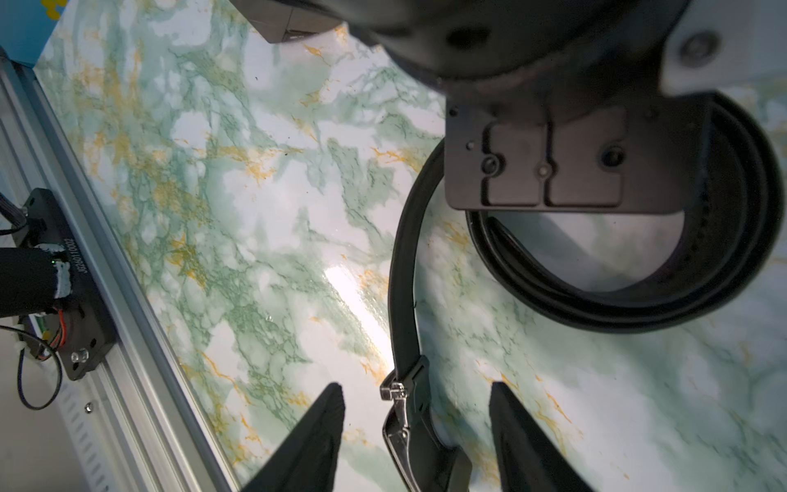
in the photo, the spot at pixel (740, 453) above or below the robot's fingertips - Below.
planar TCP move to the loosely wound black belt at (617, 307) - Right by 3.7 in and up by 0.3 in.
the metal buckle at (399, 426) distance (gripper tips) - 2.7 in.
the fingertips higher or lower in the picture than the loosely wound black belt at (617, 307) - Lower.
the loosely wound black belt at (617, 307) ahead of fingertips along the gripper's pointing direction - 1.4 in.
